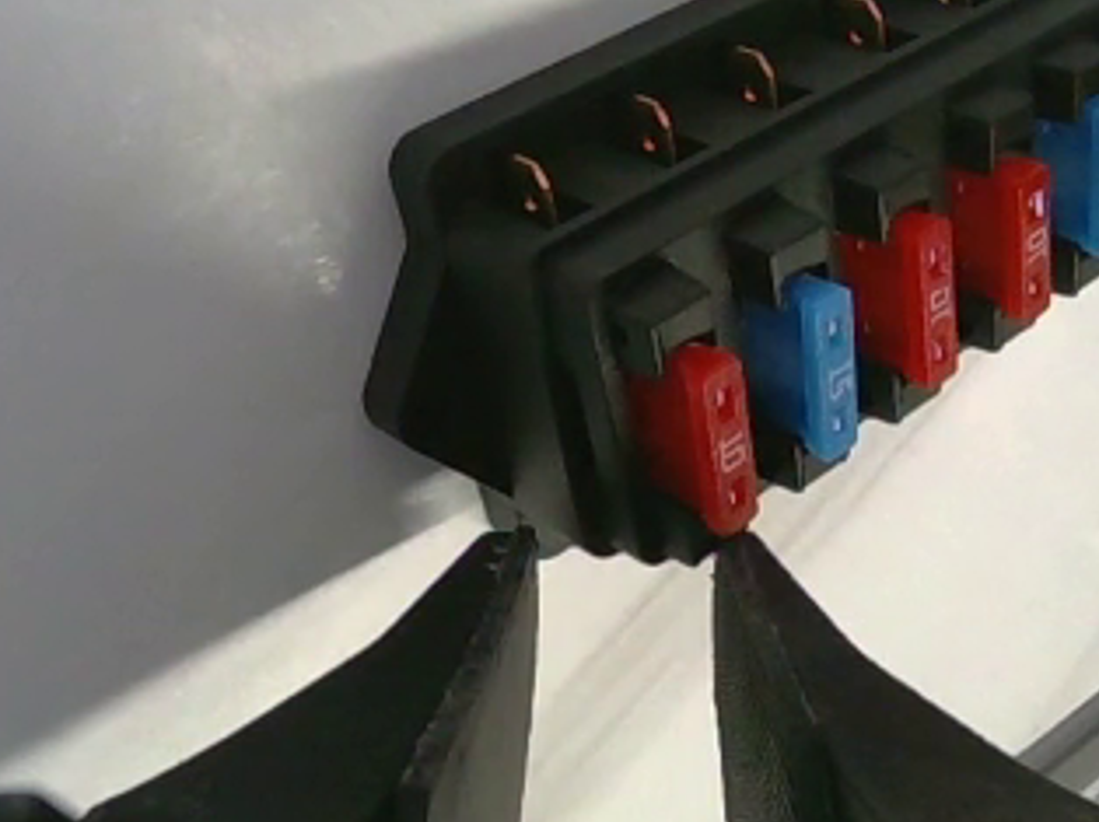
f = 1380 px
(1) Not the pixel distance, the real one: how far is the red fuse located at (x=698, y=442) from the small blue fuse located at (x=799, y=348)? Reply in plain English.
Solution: Looks like 1.4cm.
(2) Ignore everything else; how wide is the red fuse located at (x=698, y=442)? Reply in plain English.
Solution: 1.0cm, roughly.
